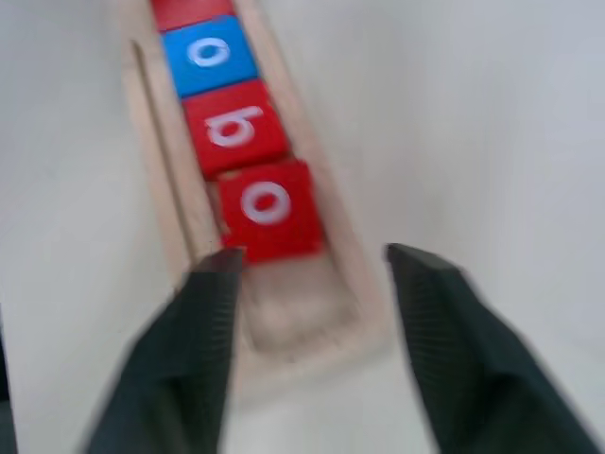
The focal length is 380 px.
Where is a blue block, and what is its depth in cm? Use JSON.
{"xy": [209, 54], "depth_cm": 15.1}
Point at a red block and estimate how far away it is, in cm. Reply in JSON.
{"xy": [267, 205], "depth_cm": 13.0}
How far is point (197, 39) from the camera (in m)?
0.154
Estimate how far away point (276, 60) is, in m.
0.154
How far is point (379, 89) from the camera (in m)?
0.157
